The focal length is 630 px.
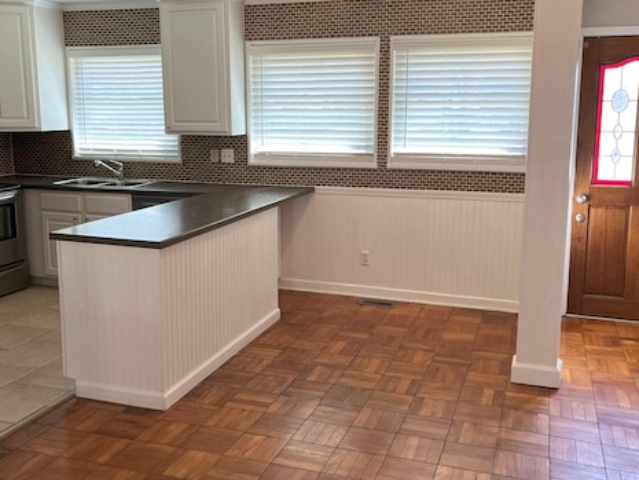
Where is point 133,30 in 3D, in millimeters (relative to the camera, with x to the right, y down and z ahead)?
(-1596, -1797, 5347)

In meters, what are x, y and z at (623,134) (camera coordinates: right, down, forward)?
(2.11, -0.74, 4.37)

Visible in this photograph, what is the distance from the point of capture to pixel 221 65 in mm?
4864

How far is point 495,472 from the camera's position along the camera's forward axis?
2684 millimetres

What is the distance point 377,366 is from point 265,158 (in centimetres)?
220

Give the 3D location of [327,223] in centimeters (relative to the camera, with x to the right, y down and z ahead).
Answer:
(7, -14, 517)

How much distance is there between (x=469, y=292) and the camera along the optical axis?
4891 millimetres

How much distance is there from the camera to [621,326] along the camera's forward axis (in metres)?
4.51

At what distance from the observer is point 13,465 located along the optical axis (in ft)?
8.91

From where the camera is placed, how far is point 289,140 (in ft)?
17.0

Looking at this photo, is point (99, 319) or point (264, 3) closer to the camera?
point (99, 319)

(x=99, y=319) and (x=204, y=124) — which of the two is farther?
(x=204, y=124)

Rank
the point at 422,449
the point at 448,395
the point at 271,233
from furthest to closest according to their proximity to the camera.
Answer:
the point at 271,233
the point at 448,395
the point at 422,449

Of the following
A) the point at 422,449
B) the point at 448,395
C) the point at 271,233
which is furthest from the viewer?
the point at 271,233

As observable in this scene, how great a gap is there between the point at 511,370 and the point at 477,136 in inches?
73.7

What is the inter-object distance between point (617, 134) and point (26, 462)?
13.4 ft

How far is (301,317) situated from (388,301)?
78 cm

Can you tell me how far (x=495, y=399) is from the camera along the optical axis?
3359mm

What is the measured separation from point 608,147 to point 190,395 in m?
3.25

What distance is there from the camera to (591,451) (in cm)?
286

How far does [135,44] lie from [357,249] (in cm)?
260

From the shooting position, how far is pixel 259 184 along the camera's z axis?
5.29 m

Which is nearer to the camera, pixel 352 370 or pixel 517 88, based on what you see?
pixel 352 370
